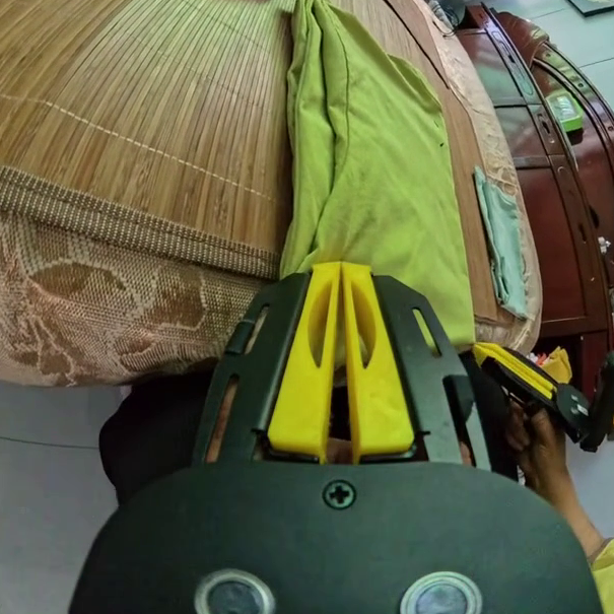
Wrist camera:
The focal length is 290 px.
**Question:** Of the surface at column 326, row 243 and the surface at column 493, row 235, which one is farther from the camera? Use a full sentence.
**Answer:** Between the surface at column 493, row 235 and the surface at column 326, row 243, the more distant from the lens is the surface at column 493, row 235.

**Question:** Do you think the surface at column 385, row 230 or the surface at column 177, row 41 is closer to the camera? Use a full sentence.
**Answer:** Between the surface at column 385, row 230 and the surface at column 177, row 41, the lens is nearest to the surface at column 177, row 41.

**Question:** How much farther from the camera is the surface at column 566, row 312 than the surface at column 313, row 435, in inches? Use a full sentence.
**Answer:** Relative to the camera, the surface at column 566, row 312 is deeper than the surface at column 313, row 435 by 30.2 inches.

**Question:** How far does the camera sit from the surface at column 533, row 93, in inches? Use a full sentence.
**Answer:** From where the picture was taken, the surface at column 533, row 93 is about 36.6 inches away.

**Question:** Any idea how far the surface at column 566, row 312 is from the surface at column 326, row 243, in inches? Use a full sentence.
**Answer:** The straight-line distance between the surface at column 566, row 312 and the surface at column 326, row 243 is 47.2 inches.

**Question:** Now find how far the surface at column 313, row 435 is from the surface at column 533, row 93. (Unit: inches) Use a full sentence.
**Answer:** The distance separating the surface at column 533, row 93 and the surface at column 313, row 435 is roughly 73.5 inches.

